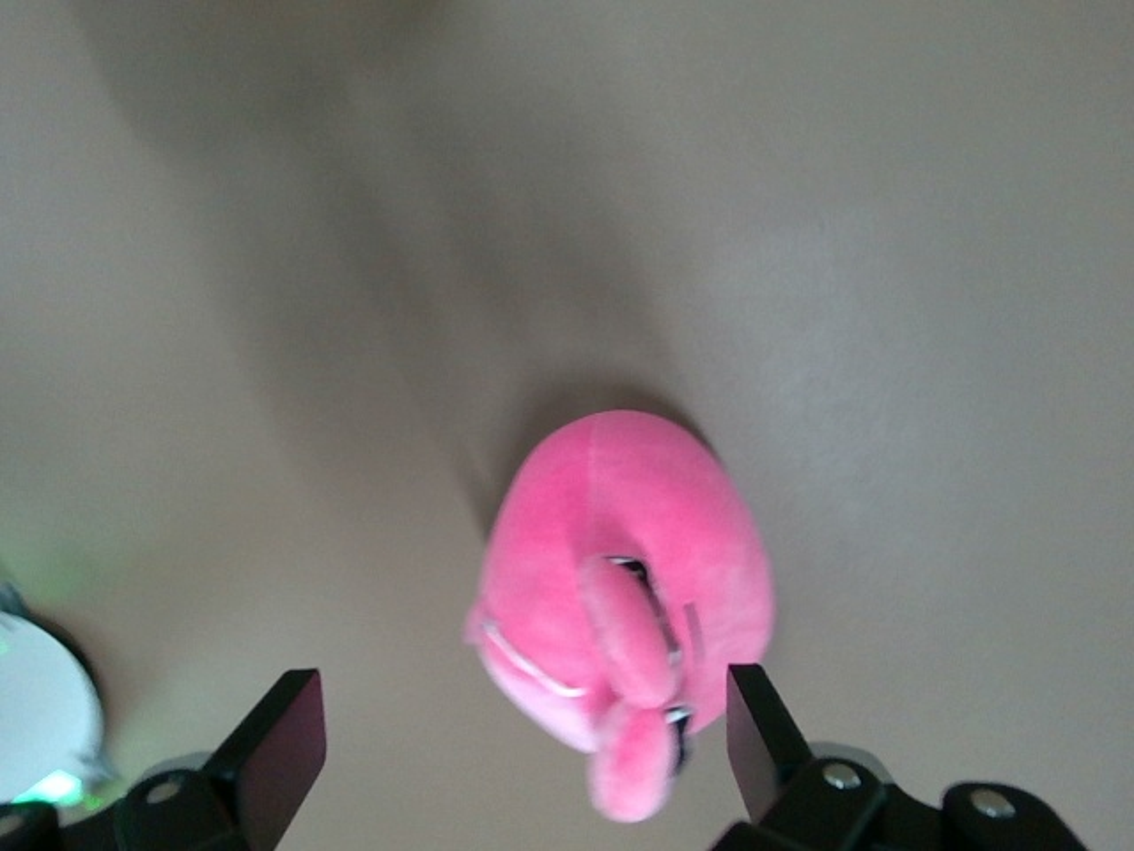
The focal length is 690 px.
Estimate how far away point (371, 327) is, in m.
0.46
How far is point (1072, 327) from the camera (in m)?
0.38
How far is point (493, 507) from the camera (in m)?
0.46
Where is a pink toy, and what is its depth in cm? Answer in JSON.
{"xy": [628, 577], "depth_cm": 28.2}
